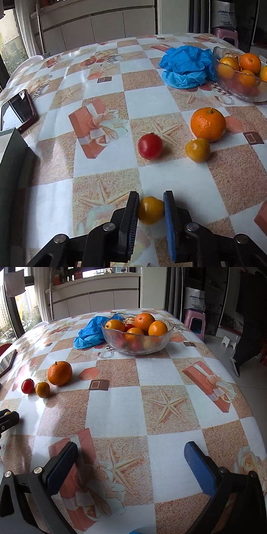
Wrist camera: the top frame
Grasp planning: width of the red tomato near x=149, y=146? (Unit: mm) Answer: 22 mm
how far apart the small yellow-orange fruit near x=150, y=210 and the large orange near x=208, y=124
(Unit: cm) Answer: 9 cm
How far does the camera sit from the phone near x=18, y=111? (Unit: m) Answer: 0.21 m
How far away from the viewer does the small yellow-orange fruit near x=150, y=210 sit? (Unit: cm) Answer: 10 cm
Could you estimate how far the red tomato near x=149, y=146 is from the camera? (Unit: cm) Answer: 14 cm
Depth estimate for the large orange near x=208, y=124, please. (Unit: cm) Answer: 14 cm
